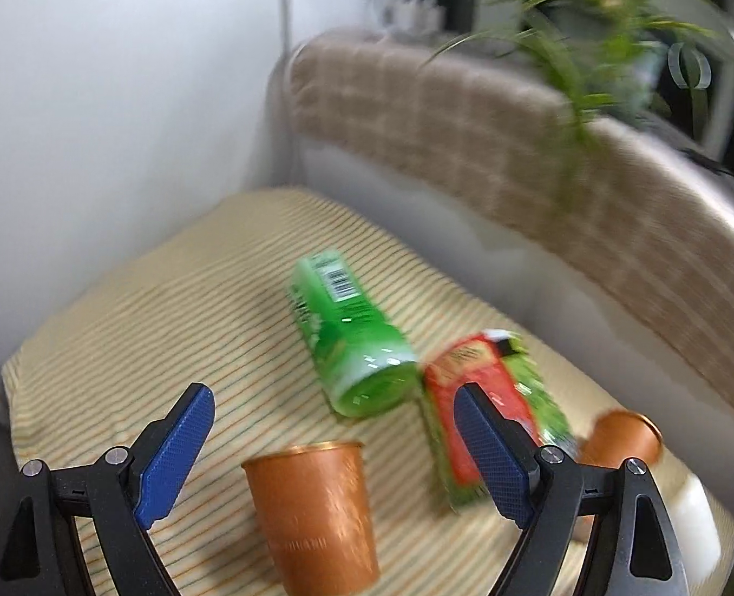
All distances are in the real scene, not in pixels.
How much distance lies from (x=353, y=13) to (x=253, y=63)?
0.190 metres

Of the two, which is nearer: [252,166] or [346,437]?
[346,437]

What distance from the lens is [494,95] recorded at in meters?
0.240

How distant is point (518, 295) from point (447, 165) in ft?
0.522

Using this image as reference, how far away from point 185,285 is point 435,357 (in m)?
0.250

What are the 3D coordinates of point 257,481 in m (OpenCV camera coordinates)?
(-0.056, 0.099, 0.152)

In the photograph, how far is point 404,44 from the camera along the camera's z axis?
15.00 inches

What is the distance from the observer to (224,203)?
1.371ft

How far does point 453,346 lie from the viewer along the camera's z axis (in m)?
0.198

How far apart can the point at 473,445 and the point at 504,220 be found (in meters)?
0.266

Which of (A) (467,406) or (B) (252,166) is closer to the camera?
(A) (467,406)

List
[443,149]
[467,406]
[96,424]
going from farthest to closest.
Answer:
[443,149]
[96,424]
[467,406]

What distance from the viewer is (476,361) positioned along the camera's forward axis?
185 millimetres

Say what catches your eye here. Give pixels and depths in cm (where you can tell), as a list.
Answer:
- orange paper cup (310, 514): 13.7 cm
- plant (605, 6)

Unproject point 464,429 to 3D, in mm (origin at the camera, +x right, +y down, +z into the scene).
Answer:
(34, 45, 105)

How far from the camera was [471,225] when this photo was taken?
1.127ft

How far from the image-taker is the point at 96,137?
0.815ft

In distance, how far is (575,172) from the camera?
0.228m
